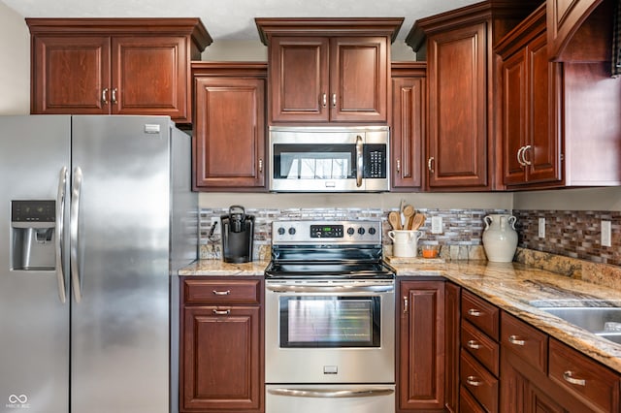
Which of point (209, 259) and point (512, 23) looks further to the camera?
point (209, 259)

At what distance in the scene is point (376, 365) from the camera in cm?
236

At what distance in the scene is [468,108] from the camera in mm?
2469

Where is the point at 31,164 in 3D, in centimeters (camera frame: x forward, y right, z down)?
(216, -146, -22)

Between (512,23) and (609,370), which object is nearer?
(609,370)

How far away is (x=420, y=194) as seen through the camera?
9.71 ft

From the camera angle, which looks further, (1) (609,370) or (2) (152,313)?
(2) (152,313)

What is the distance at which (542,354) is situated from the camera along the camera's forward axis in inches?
54.1

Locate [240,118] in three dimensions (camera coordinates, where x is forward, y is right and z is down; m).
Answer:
(2.68, -0.46, -0.57)

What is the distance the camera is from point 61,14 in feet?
8.15

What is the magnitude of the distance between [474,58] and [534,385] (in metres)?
1.81

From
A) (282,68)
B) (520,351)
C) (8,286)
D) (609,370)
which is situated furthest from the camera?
(282,68)

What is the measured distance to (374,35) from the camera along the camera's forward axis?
8.52 feet

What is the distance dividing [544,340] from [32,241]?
2.43 metres

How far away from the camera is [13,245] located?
84.7 inches

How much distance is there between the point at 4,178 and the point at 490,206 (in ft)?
9.82

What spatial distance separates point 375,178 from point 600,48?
129 cm

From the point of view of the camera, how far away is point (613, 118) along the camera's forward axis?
1.77 metres

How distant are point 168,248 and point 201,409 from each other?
96cm

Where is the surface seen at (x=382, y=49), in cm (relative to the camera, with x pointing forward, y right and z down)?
(260, 45, -99)

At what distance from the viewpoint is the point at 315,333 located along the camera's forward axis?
2373 mm

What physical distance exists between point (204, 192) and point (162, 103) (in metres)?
0.66

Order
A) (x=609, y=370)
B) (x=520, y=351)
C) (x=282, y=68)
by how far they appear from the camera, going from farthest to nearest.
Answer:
(x=282, y=68)
(x=520, y=351)
(x=609, y=370)
